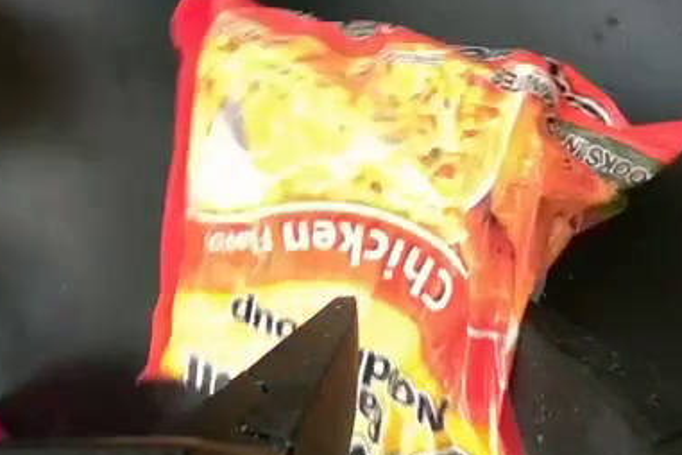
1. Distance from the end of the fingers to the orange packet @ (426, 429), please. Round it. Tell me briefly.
2 centimeters from the fingertips.
